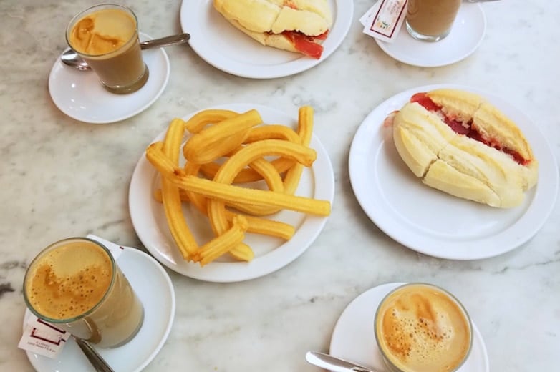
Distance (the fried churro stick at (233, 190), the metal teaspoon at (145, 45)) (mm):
249
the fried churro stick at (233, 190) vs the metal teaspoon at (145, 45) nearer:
fried churro stick
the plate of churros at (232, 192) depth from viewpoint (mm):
727
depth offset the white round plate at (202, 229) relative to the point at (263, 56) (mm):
-122
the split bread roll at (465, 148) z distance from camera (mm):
769
